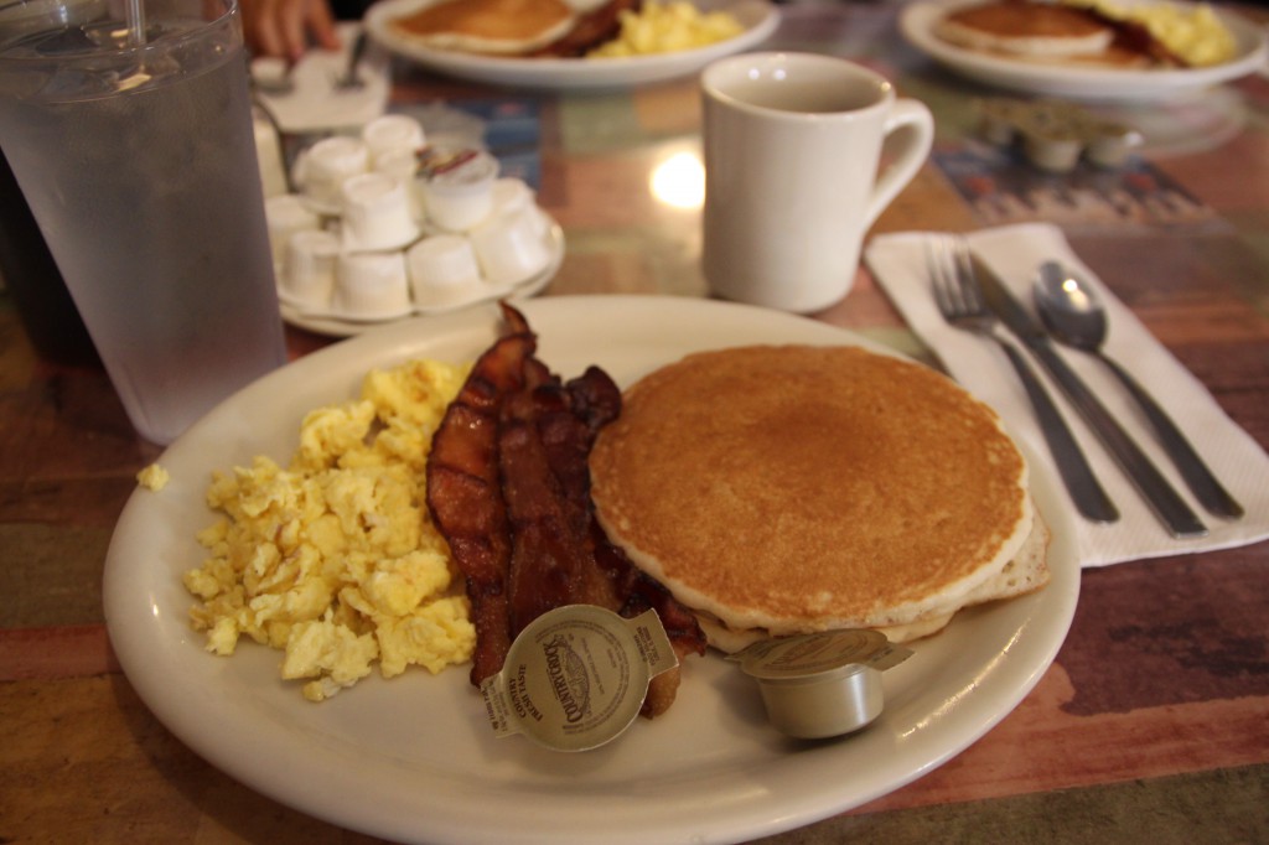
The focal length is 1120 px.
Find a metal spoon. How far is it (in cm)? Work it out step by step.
Position in the image: (1091, 335)
Opposite edges: (1040, 269), (1232, 518)
Size in the image = sqrt((1232 - 1040)**2 + (518 - 269)**2) = 314 px
Physical size ~ 12.8 cm
Distance from the camera = focal length * physical size / size in the image = 1120 * 12.8 / 314 = 45.7 cm
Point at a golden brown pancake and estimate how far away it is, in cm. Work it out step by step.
Position in the image: (811, 491)
Opposite edges: (590, 468), (1032, 514)
Size in the image = sqrt((1032 - 590)**2 + (514 - 468)**2) = 444 px
Physical size ~ 13.6 cm
Distance from the camera = focal length * physical size / size in the image = 1120 * 13.6 / 444 = 34.3 cm
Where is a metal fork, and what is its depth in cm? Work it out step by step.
Position in the image: (985, 325)
Opposite edges: (932, 242), (1109, 521)
Size in the image = sqrt((1109 - 932)**2 + (521 - 242)**2) = 330 px
Physical size ~ 13.5 cm
Distance from the camera = focal length * physical size / size in the image = 1120 * 13.5 / 330 = 45.8 cm
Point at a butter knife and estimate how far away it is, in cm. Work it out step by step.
Position in the image: (1093, 410)
Opposite edges: (973, 258), (1195, 534)
Size in the image = sqrt((1195 - 973)**2 + (534 - 258)**2) = 354 px
Physical size ~ 12.8 cm
Distance from the camera = focal length * physical size / size in the image = 1120 * 12.8 / 354 = 40.5 cm
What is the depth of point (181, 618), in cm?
31.9
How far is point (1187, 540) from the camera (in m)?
0.364
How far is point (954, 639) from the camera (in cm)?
32.2
